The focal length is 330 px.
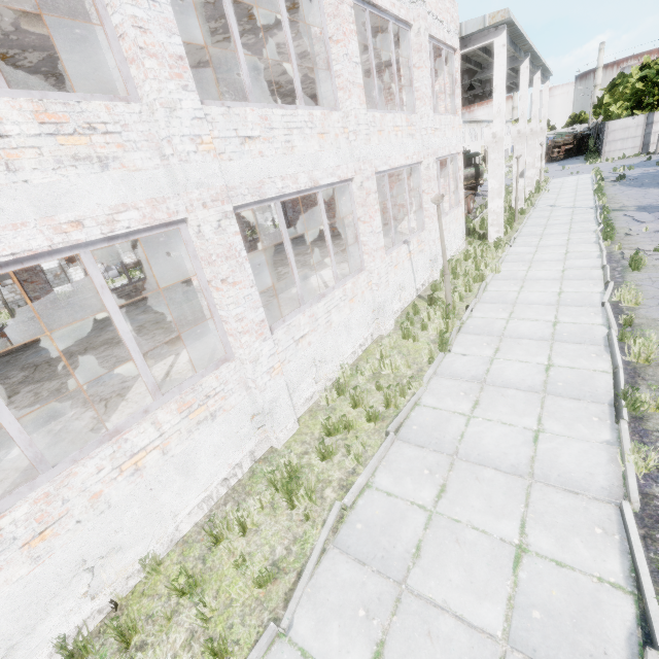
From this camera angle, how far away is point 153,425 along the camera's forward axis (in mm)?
4277

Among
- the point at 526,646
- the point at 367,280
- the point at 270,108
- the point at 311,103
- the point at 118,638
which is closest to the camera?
the point at 526,646

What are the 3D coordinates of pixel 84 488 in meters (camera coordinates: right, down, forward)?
(-2.75, 1.79, 3.70)

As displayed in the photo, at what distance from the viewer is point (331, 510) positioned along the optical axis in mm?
4664

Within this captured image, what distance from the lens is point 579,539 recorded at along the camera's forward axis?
3.72 m

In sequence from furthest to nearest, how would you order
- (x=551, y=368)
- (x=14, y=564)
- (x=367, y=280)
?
(x=367, y=280)
(x=551, y=368)
(x=14, y=564)

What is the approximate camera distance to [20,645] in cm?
335

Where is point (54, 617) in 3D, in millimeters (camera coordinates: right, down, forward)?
(-2981, 3115, 3566)

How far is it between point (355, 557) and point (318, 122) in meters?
7.23

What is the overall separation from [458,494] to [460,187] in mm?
13790

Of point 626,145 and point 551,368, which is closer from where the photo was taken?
point 551,368

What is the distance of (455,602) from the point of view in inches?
134

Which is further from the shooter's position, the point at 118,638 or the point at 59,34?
the point at 59,34

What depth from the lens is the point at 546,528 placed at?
389 centimetres

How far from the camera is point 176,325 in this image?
9.73m

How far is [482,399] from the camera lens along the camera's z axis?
6090 mm

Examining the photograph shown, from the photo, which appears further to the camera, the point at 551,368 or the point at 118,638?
the point at 551,368

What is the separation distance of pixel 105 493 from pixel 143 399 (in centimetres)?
251

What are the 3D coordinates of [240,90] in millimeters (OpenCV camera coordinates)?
(-3436, -9235, 12711)

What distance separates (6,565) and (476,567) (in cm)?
481

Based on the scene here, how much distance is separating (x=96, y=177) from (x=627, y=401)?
766 cm

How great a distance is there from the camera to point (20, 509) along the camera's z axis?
10.7 ft

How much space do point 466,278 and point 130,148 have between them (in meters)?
10.5
